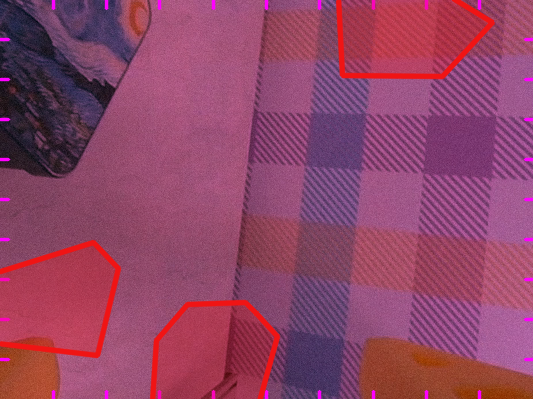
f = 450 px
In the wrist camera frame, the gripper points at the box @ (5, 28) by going up.
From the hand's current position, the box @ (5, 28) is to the left.
